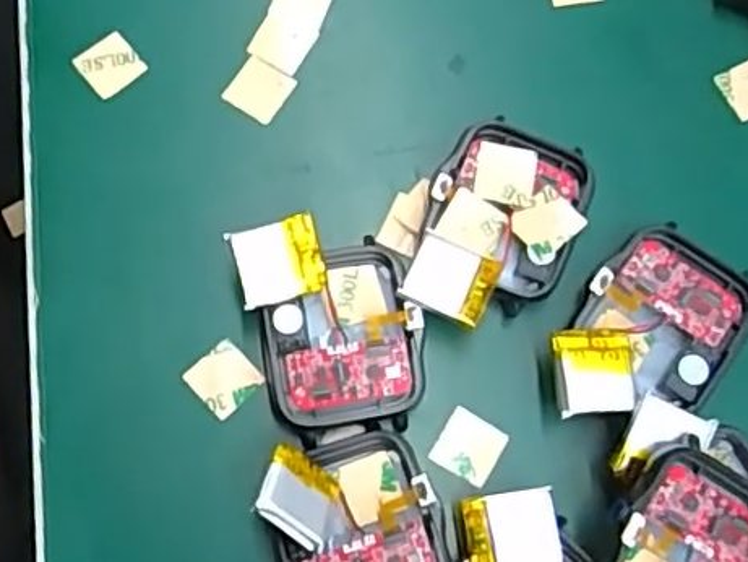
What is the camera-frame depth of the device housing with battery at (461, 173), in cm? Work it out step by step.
Edge pixels: (579, 149), (508, 316)
Real size across the view ≈ 4.7 cm
Size in the image = sqrt((579 - 508)^2 + (316 - 149)^2) = 181 px
Focal length ≈ 920 px
Distance from the camera = focal length * real size / size in the image = 920 * 4.7 / 181 = 23.9 cm
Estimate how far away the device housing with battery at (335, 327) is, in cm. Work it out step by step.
Edge pixels: (305, 212), (366, 424)
Real size across the view ≈ 5.4 cm
Size in the image = sqrt((366 - 305)^2 + (424 - 212)^2) = 221 px
Distance from the camera = focal length * real size / size in the image = 920 * 5.4 / 221 = 22.5 cm
